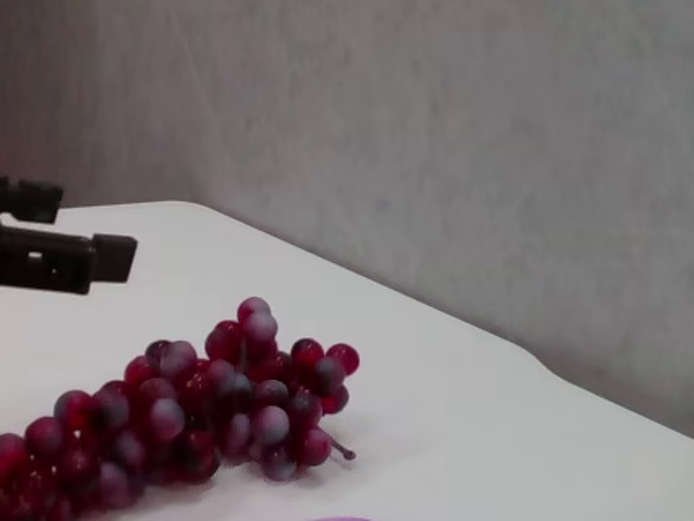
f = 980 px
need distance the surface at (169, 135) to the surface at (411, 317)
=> Around 40.3 cm
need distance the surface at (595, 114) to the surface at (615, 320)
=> Around 14.7 cm
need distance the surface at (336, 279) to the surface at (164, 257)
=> Around 14.6 cm
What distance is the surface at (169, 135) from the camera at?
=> Around 104.8 cm
